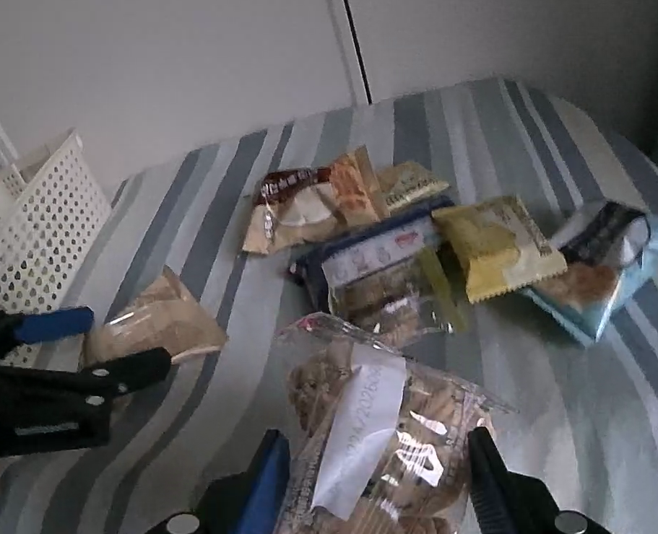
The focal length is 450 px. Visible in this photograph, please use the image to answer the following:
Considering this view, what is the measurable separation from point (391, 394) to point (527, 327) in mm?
125

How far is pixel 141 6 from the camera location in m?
0.38

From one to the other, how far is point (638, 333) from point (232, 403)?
21.2 centimetres

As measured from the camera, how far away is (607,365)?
6.42 inches

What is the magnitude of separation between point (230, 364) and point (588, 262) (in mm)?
205

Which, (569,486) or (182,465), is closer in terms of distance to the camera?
(569,486)

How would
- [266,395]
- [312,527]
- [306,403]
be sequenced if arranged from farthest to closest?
[266,395], [306,403], [312,527]

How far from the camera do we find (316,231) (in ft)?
1.01

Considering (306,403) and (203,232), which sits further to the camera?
(203,232)

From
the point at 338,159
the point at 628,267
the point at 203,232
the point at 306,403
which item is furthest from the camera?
the point at 203,232

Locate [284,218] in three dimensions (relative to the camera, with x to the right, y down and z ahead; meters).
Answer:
(-0.031, -0.034, 0.309)

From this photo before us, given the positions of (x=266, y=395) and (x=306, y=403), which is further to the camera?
(x=266, y=395)

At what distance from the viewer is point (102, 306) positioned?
331 millimetres

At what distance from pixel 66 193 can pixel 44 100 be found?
17.5 centimetres

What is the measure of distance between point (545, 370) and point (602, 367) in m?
0.03

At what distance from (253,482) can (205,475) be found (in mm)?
116

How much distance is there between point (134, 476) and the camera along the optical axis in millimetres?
183

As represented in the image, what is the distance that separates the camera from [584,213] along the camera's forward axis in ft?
0.74

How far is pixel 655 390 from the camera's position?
14.0cm

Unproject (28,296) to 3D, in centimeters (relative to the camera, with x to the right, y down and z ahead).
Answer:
(-25.1, 1.5, 30.9)

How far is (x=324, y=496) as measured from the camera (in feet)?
0.32

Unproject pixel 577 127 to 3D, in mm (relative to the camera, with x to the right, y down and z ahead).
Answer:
(218, -133, 344)

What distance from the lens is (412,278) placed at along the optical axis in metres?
0.24
